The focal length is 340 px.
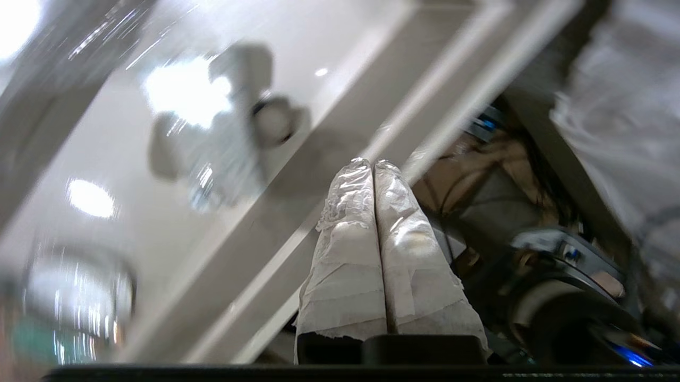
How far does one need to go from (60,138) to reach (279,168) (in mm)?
248

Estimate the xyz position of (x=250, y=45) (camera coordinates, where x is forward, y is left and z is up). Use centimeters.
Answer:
(39.5, 10.5, 16.7)

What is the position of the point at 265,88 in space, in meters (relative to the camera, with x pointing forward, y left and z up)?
(0.422, 0.093, 0.126)

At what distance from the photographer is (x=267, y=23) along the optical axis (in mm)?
392

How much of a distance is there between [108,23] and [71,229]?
252mm

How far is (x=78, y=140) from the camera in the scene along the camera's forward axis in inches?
15.13

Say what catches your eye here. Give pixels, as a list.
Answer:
- tissue pack (223, 159)

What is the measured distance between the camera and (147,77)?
0.376 m

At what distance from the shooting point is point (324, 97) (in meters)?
0.451

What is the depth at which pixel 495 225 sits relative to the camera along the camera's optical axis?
4.114ft

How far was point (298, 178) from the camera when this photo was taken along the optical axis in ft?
1.459

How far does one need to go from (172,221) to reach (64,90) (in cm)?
19.0

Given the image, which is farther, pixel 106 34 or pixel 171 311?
pixel 171 311

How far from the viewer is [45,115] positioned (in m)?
0.361

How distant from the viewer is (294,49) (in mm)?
414

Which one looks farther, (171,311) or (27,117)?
(171,311)

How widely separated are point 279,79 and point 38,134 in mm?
269
